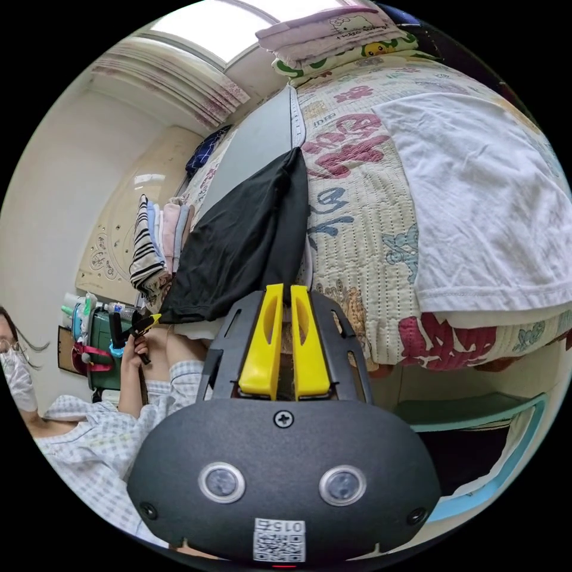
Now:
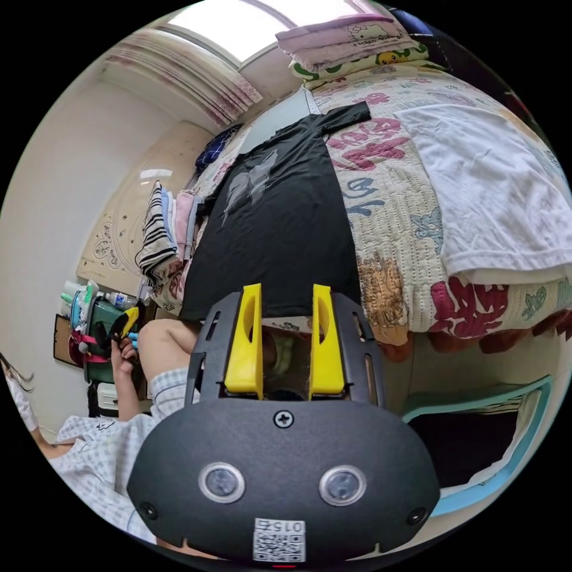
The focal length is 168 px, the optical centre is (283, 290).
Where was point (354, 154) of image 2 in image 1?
[328, 158]
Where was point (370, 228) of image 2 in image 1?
[335, 251]
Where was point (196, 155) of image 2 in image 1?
[187, 159]
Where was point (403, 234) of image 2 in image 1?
[370, 259]
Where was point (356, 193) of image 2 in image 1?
[325, 208]
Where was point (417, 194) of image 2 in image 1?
[393, 207]
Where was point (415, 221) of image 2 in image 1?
[387, 242]
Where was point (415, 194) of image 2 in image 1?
[390, 207]
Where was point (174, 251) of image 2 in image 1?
[162, 265]
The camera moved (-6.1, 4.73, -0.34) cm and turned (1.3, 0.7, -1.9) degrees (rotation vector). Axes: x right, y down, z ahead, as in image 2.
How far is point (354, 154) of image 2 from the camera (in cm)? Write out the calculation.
Same point in image 1: (328, 158)
Lens distortion: too large to triangulate
Depth ≈ 28.1 cm
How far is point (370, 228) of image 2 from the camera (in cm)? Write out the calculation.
Same point in image 1: (335, 251)
Lens distortion: too large to triangulate
Depth ≈ 22.3 cm
